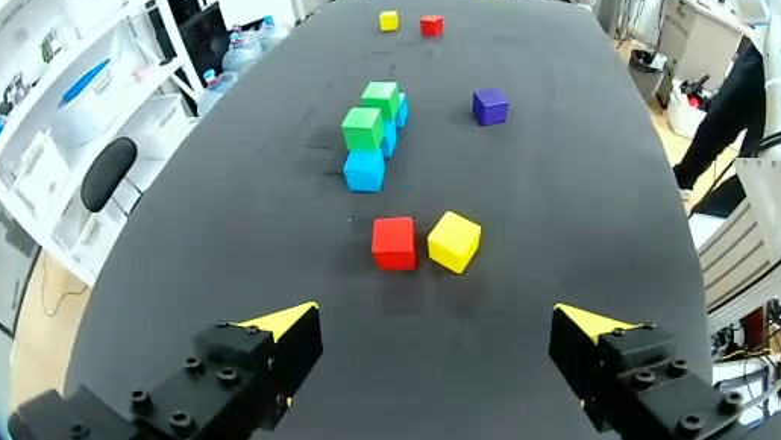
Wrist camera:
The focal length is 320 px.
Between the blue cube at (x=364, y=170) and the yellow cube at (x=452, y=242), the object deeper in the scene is the blue cube.
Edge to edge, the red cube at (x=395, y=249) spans 3.2 centimetres.
